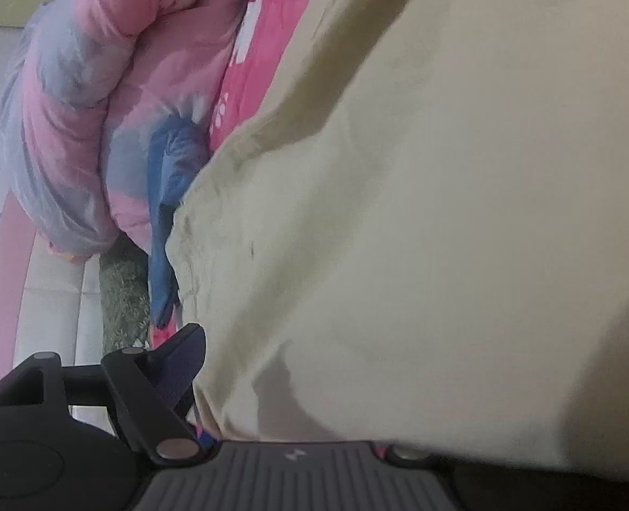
The point at (39, 300) sits 1.005 m from the camera.
From the lens, the point at (479, 69) is about 0.100 m away.
The point at (459, 172) and the point at (12, 175) are 0.962 m apart.
The camera's distance to the point at (528, 37) comes out to 0.084 m.
The segment joining the point at (39, 300) and the point at (528, 37) has a length of 1.295 m.
Relative to the camera, the point at (459, 172) sits at a depth of 0.106 m.
